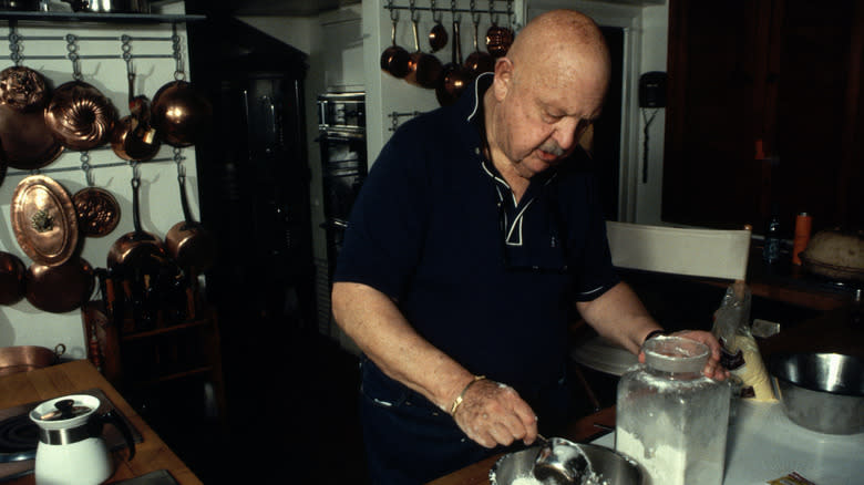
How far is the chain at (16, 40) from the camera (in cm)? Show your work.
Opposite edges: (13, 19), (16, 66)
Real span ~ 18.4 cm
Span in pixels = sqrt((16 - 13)**2 + (66 - 19)**2) = 47 px
Focal length ~ 700 px
Depth = focal length * real span / span in pixels = 700 * 18.4 / 47 = 274.0 cm
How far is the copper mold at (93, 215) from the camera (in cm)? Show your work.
Opposite edges: (96, 186), (96, 238)
Real span ~ 22.4 cm
Span in pixels = 238 - 186 = 52 px
Depth = focal length * real span / span in pixels = 700 * 22.4 / 52 = 301.5 cm
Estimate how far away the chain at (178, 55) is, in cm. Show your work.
Opposite edges: (176, 23), (180, 80)
Real span ~ 25.7 cm
Span in pixels = sqrt((180 - 176)**2 + (80 - 23)**2) = 57 px
Depth = focal length * real span / span in pixels = 700 * 25.7 / 57 = 315.6 cm
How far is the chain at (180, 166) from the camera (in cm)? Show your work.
Opposite edges: (177, 148), (183, 182)
Real span ~ 16.3 cm
Span in pixels = sqrt((183 - 177)**2 + (182 - 148)**2) = 35 px
Depth = focal length * real span / span in pixels = 700 * 16.3 / 35 = 326.0 cm
